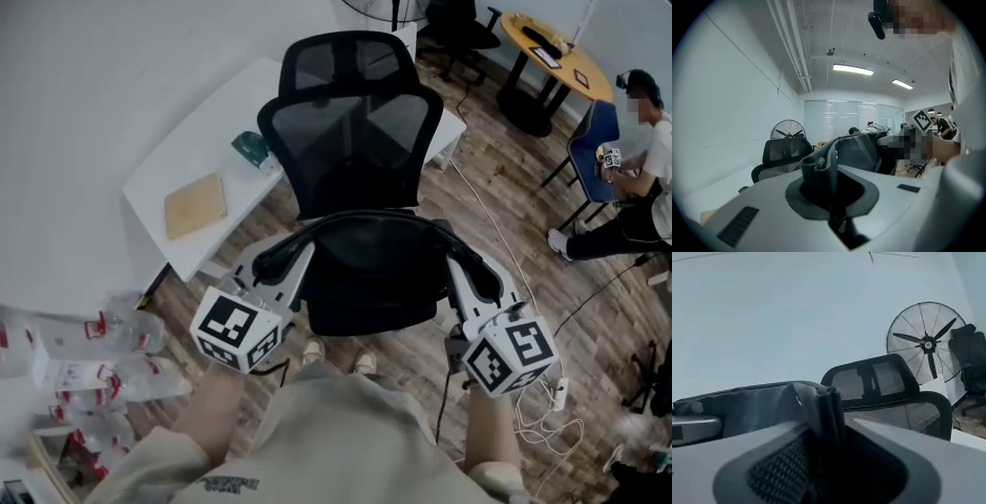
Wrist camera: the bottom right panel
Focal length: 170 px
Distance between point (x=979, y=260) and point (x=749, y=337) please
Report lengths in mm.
approximately 2902 millimetres
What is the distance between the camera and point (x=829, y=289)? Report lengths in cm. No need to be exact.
approximately 139 centimetres
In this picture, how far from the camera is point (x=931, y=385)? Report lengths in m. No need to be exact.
approximately 1.10 metres
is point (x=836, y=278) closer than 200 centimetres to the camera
yep
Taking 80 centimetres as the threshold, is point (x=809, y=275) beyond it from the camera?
yep
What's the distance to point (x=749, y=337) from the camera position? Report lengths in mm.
approximately 1180 millimetres
